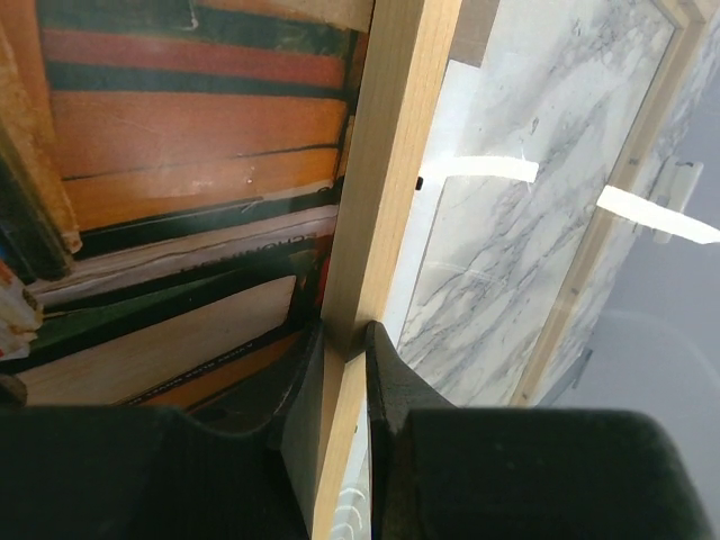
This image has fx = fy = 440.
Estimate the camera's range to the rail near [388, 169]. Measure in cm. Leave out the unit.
11.6
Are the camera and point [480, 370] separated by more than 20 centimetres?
Yes
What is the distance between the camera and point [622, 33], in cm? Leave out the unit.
24.5
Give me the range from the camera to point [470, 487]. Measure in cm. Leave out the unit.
3.1
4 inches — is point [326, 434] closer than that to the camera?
No
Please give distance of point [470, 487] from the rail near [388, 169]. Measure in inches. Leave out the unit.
3.7
